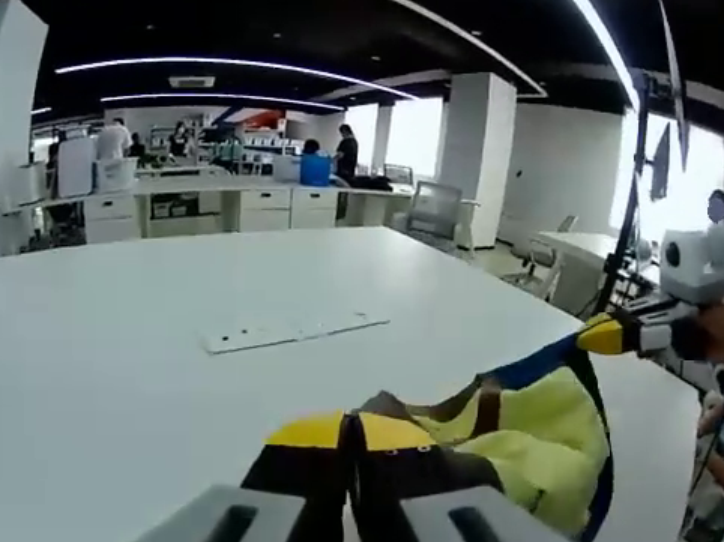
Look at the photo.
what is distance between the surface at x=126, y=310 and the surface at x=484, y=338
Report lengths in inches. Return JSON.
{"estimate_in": 24.8}

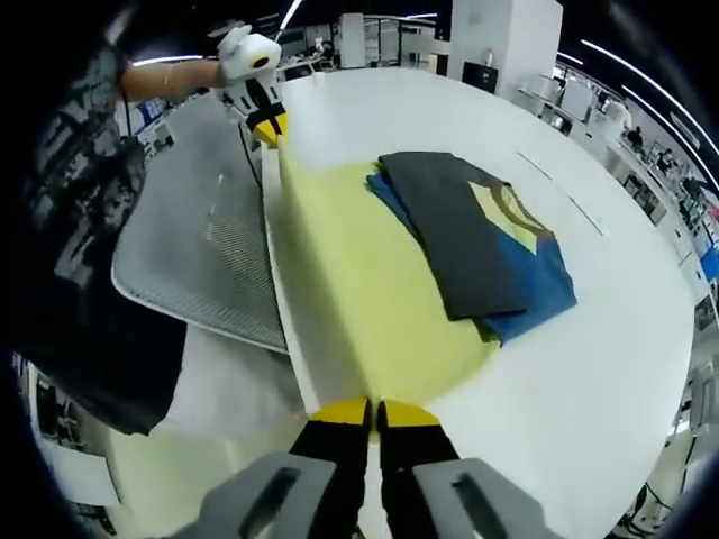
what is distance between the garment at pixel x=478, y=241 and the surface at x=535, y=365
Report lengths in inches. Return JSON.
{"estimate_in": 6.3}

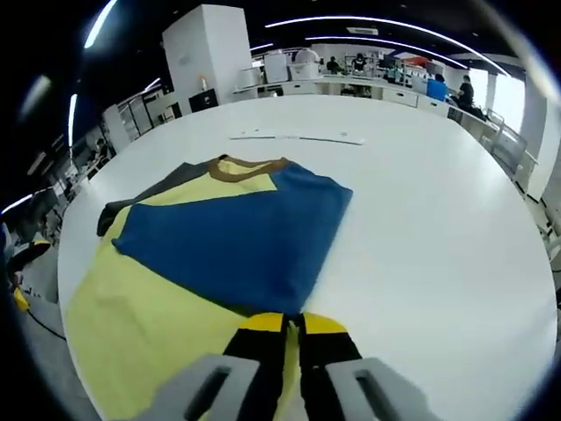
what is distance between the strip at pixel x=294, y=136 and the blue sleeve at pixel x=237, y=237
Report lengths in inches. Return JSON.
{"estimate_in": 10.3}

